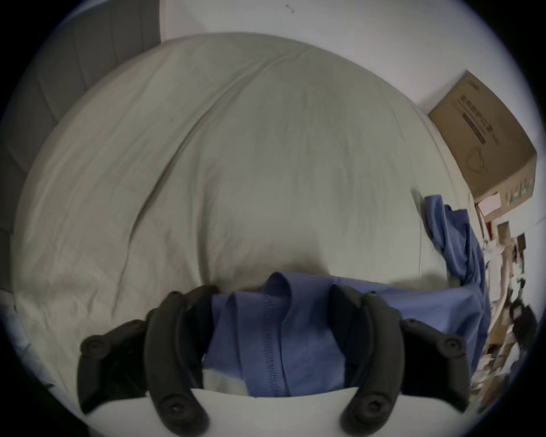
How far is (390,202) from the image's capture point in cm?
12.4

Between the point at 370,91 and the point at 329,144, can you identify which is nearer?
the point at 329,144

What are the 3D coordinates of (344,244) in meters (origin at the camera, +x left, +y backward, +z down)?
(-0.048, -0.102, 0.017)

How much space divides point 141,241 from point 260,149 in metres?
0.104

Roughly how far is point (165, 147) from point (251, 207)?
8.7cm

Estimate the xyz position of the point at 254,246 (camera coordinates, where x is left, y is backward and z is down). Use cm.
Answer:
(1.1, -9.1, 1.5)

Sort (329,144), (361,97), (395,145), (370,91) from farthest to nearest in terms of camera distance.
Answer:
(370,91)
(361,97)
(395,145)
(329,144)

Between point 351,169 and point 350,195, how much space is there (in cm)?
2.8

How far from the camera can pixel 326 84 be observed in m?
0.182

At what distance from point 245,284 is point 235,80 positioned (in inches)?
8.45

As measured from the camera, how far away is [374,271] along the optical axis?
9.9 cm

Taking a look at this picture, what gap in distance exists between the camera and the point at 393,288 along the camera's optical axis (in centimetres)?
9.8

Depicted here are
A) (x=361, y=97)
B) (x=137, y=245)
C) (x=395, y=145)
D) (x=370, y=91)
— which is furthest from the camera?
(x=370, y=91)

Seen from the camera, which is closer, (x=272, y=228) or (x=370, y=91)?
(x=272, y=228)

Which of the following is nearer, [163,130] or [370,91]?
[163,130]

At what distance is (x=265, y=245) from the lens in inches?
3.65

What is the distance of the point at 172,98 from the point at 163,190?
12.2cm

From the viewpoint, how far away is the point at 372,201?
119 mm

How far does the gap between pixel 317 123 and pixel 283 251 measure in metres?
0.127

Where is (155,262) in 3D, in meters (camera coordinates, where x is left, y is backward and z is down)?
(0.069, -0.077, 0.025)

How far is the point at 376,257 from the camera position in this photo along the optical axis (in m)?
0.103

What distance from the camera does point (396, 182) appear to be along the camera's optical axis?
13.6 centimetres

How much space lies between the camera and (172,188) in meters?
0.092
